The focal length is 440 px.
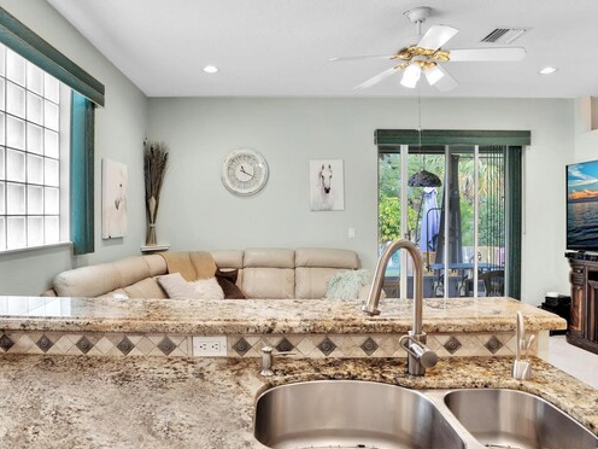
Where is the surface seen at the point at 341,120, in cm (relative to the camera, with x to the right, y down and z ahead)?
(48, -120, 510)

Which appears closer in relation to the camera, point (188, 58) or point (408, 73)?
point (408, 73)

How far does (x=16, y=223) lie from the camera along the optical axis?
250cm

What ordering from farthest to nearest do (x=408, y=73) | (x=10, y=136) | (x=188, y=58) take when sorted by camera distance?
(x=188, y=58), (x=408, y=73), (x=10, y=136)

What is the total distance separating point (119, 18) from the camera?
2817 millimetres

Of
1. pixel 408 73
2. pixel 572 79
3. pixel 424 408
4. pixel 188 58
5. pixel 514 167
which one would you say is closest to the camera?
pixel 424 408

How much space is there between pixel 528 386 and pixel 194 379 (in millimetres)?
882

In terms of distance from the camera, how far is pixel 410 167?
5.26 m

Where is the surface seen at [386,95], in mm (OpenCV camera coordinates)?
(978, -1455, 5056)

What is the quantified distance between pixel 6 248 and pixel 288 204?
3.10 m

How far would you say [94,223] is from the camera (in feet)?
10.9

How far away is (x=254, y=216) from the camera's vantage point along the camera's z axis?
502 cm

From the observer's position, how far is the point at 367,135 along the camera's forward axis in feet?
16.8

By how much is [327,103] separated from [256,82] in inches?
41.0

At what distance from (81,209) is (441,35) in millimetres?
2605

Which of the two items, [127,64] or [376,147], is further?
[376,147]

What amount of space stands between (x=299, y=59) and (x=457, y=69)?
144 cm

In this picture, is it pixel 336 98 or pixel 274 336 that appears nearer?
pixel 274 336

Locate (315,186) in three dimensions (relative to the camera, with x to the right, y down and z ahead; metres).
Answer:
(0.18, -0.44, 5.06)

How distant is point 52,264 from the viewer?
2764 mm

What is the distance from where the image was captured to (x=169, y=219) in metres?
4.94

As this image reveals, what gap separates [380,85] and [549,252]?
282 cm

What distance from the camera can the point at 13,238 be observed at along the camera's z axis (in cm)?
247
